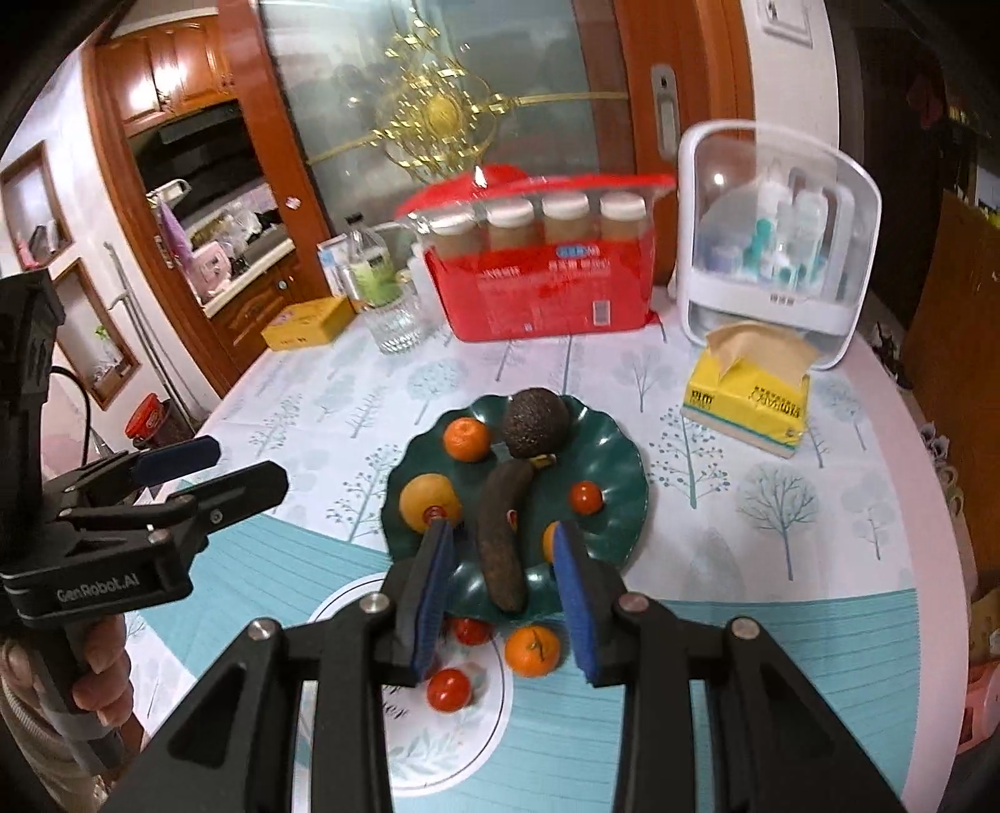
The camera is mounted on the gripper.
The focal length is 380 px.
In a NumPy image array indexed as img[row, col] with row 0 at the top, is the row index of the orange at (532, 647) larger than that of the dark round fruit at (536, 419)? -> Yes.
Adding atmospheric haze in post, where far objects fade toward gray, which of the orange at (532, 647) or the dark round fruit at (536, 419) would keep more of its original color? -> The orange.
